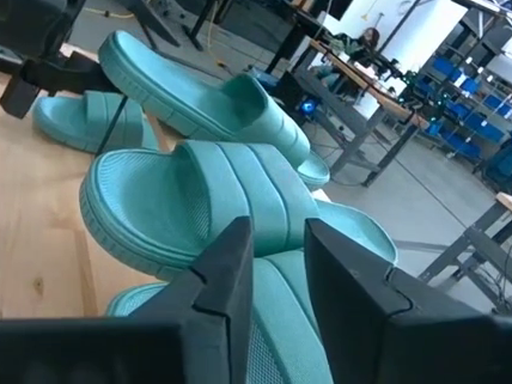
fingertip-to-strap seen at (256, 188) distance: 13 cm
